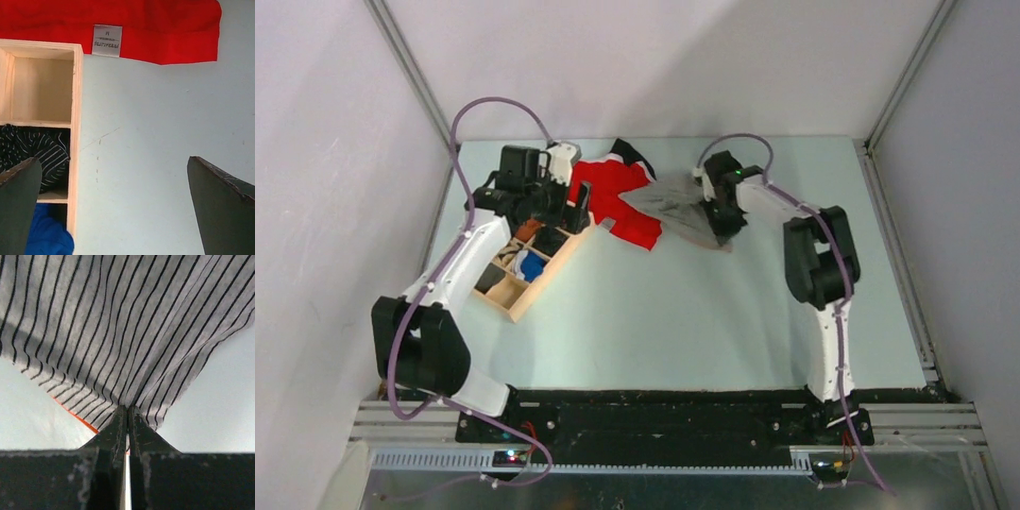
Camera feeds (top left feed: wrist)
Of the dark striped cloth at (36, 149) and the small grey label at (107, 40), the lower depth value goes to the dark striped cloth.
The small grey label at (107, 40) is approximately 3 cm in width.
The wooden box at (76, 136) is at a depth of 27 cm.
